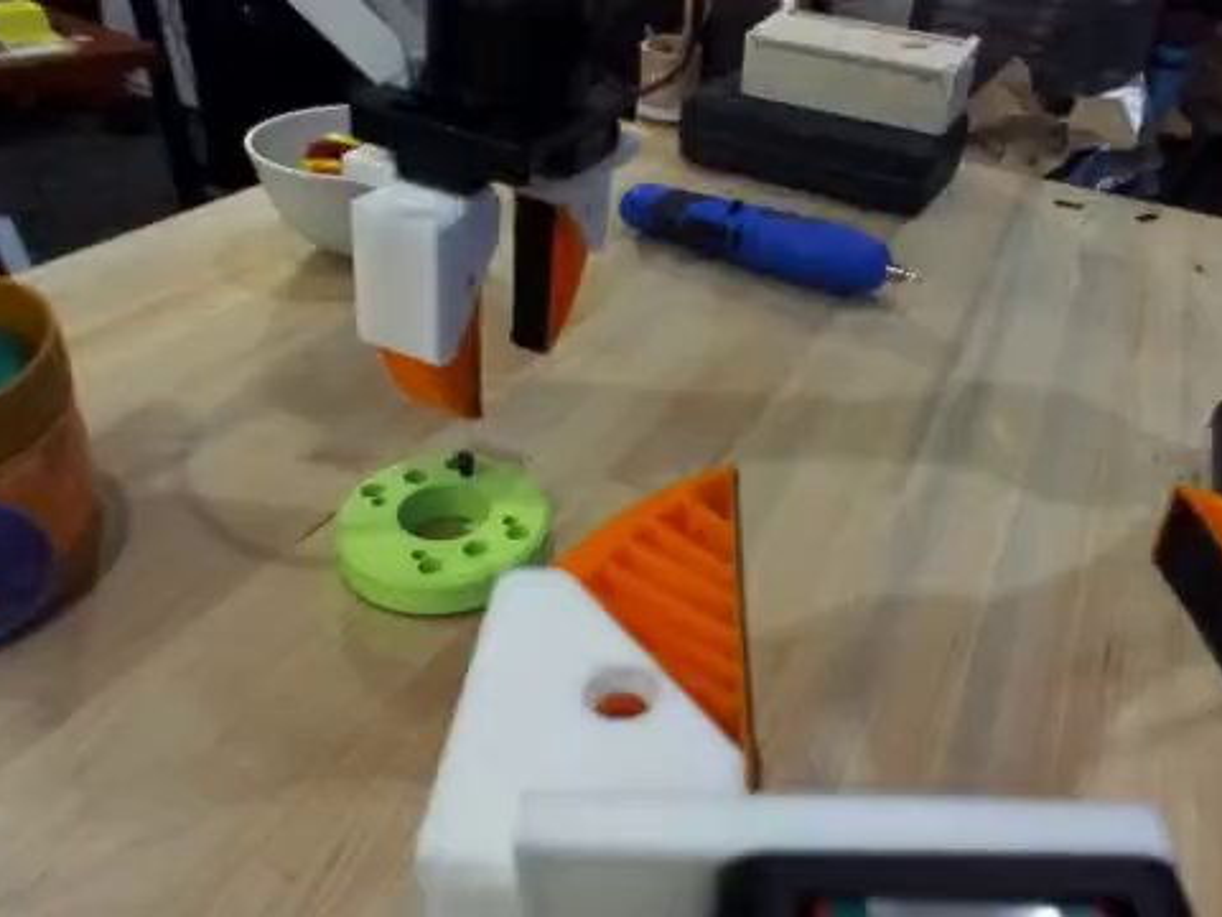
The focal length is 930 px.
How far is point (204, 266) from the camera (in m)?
0.597
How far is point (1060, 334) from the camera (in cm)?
63.9
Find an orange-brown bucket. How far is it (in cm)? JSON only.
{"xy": [11, 467], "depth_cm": 31.3}
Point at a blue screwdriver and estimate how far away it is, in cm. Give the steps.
Location: (826, 255)
Edge pixels: (759, 270), (776, 209)
Size in the image = sqrt((776 - 759)^2 + (270 - 209)^2) = 63 px
Real size: about 4.4 cm
Depth = focal length * real size / size in the image = 930 * 4.4 / 63 = 65.0 cm
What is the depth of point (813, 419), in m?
0.521
